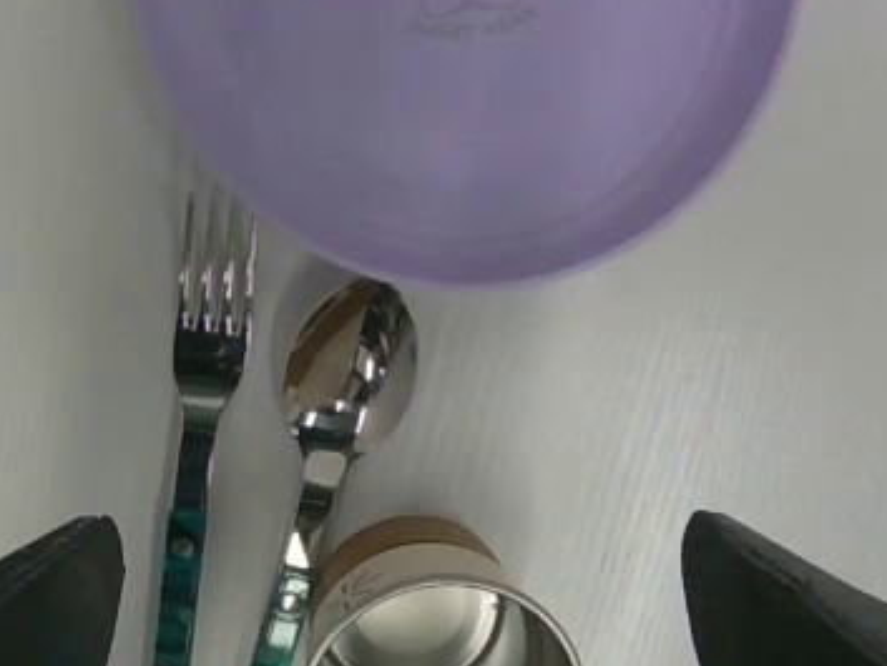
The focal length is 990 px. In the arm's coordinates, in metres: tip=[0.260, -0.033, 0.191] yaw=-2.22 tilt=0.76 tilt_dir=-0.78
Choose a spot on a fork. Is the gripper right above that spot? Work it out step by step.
Fork: pixel (219, 229)
Spot straight below the gripper: (343, 412)
Error right in the image ≈ -0.038 m
Error up in the image ≈ 0.058 m
Image right, in the arm's axes = (cos(yaw), sin(yaw)) = (cos(-2.22), sin(-2.22)) = (-0.605, -0.797)
Image up, in the arm's axes = (-sin(yaw), cos(yaw)) = (0.797, -0.605)
Move = error right × image right + error up × image up = -0.038 × (-0.605, -0.797) + 0.058 × (0.797, -0.605) = (0.069, -0.005) m
Target = tip + move = (0.260, -0.033) + (0.069, -0.005) = (0.329, -0.038) m
Length of the move = √(0.069² + (-0.005)²) = 0.069 m
Lined up (within 0.02 m)? 0.069 ≥ 0.02, so no
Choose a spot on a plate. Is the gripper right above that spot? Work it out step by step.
Plate: pixel (466, 41)
Spot straight below the gripper: (343, 412)
Error right in the image ≈ 0.041 m
Error up in the image ≈ 0.115 m
Image right, in the arm's axes = (cos(yaw), sin(yaw)) = (cos(-2.22), sin(-2.22)) = (-0.605, -0.797)
Image up, in the arm's axes = (-sin(yaw), cos(yaw)) = (0.797, -0.605)
Move = error right × image right + error up × image up = 0.041 × (-0.605, -0.797) + 0.115 × (0.797, -0.605) = (0.067, -0.102) m
Target = tip + move = (0.260, -0.033) + (0.067, -0.102) = (0.327, -0.135) m
Length of the move = √(0.067² + (-0.102)²) = 0.122 m
Lined up (within 0.02 m)? 0.122 ≥ 0.02, so no
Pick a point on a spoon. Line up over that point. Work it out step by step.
Spoon: pixel (355, 355)
Spot straight below the gripper: (343, 412)
Error right in the image ≈ 0.004 m
Error up in the image ≈ 0.018 m
Image right, in the arm's axes = (cos(yaw), sin(yaw)) = (cos(-2.22), sin(-2.22)) = (-0.605, -0.797)
Image up, in the arm's axes = (-sin(yaw), cos(yaw)) = (0.797, -0.605)
Move = error right × image right + error up × image up = 0.004 × (-0.605, -0.797) + 0.018 × (0.797, -0.605) = (0.012, -0.014) m
Target = tip + move = (0.260, -0.033) + (0.012, -0.014) = (0.272, -0.047) m
Length of the move = √(0.012² + (-0.014)²) = 0.018 m
Lined up already (within 0.02 m)? 0.018 < 0.02, so yes
